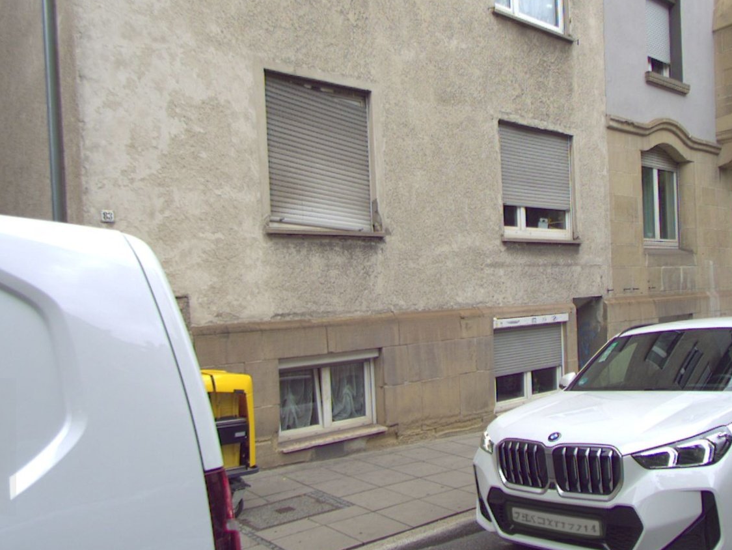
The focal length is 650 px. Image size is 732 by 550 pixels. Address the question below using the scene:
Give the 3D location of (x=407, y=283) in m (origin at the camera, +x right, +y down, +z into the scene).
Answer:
(0.56, 0.10, 8.17)

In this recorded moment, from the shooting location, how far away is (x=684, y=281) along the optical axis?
41.6 feet

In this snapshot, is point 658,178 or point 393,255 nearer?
point 393,255

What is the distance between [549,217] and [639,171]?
2.64 metres

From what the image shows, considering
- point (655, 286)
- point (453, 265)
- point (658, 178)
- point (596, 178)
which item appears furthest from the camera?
point (658, 178)

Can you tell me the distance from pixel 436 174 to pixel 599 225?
3.86m

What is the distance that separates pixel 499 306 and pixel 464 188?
169 cm

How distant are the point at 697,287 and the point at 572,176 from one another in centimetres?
453

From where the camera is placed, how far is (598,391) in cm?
460

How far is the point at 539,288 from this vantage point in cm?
976

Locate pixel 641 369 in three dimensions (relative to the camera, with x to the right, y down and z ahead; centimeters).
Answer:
(256, 84, 587)

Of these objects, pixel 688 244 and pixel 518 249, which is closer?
pixel 518 249

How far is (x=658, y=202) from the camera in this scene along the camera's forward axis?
1272 cm

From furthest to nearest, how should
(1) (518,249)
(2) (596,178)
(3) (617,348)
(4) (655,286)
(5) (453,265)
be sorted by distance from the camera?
(4) (655,286)
(2) (596,178)
(1) (518,249)
(5) (453,265)
(3) (617,348)

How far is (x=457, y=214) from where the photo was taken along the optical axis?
8745 mm

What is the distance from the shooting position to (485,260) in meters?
9.07

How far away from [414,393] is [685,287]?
7567 mm

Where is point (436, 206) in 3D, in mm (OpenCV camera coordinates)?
(958, -856, 8511)

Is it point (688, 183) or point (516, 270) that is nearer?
point (516, 270)

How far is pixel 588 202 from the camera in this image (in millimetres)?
10713

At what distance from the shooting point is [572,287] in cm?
1028

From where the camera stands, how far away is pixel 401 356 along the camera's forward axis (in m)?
7.90

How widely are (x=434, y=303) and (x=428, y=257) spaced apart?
0.60 metres
